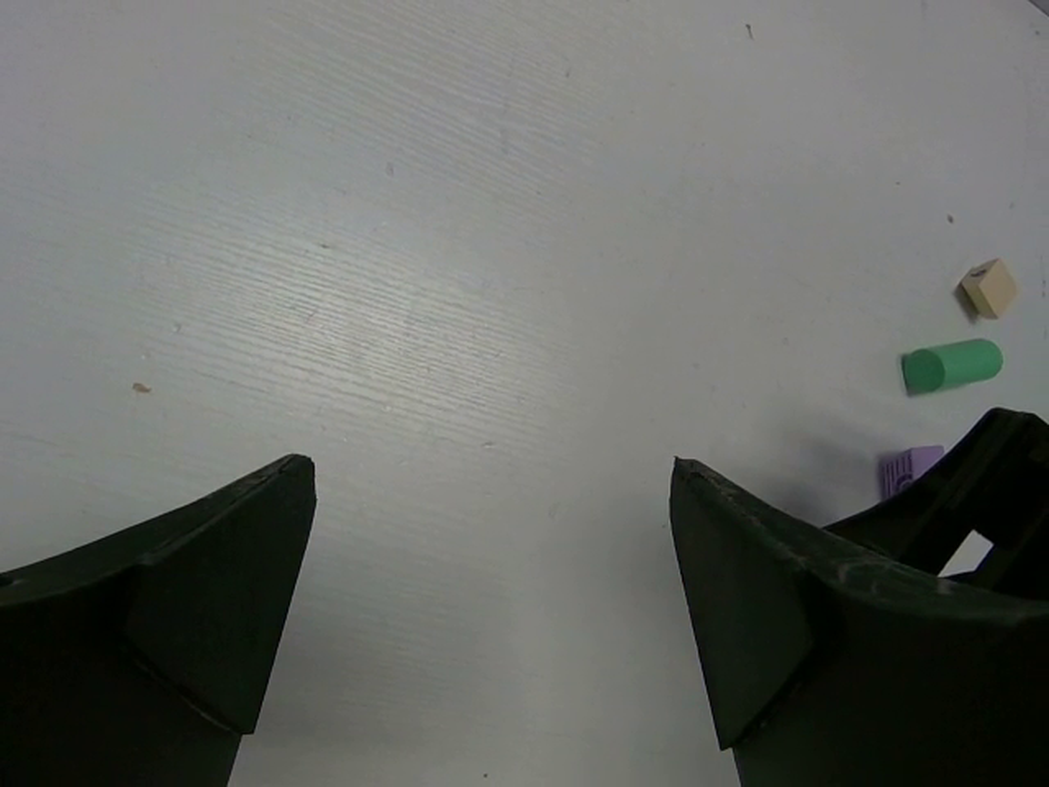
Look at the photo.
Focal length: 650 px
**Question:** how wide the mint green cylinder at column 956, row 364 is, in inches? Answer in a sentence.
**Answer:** The span of the mint green cylinder at column 956, row 364 from edge to edge is 1.1 inches.

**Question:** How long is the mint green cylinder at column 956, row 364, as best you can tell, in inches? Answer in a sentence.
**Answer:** Along its longest axis, the mint green cylinder at column 956, row 364 measures 2.5 inches.

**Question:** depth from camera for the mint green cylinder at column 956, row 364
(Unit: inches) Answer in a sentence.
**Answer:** The camera sees the mint green cylinder at column 956, row 364 at a depth of 16.5 inches.

